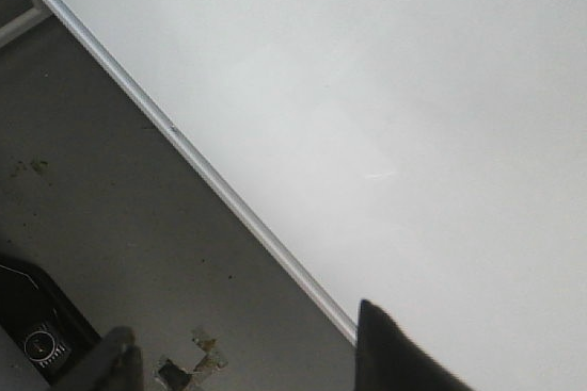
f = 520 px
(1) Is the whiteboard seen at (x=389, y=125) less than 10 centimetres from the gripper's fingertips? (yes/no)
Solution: no
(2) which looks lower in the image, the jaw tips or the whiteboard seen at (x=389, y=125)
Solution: the jaw tips
